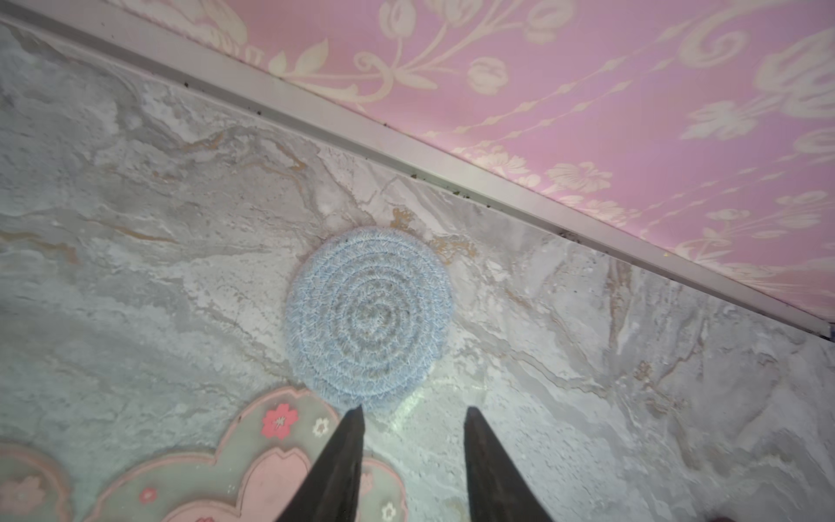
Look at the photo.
Operator: Looking at the image, how far left or right of the fingertips is the pink flower coaster at column 271, row 461 in inches? A rough figure will do.
Robot: Left 3 inches
Operator: How much does the wrist need to advance for the fingertips to be even with the back wall rail at column 407, row 149 in inches? A rough figure will do.
Robot: 7 inches
Operator: Which way should you move, and how far in each direction, so you point directly at the back wall rail at column 407, row 149 in inches? A rough figure will do.
Robot: Left 0 inches, up 2 inches
Operator: Depth of the grey-blue woven coaster at column 370, row 316 from the viewer in inches? A rough figure will do.
Robot: 7 inches
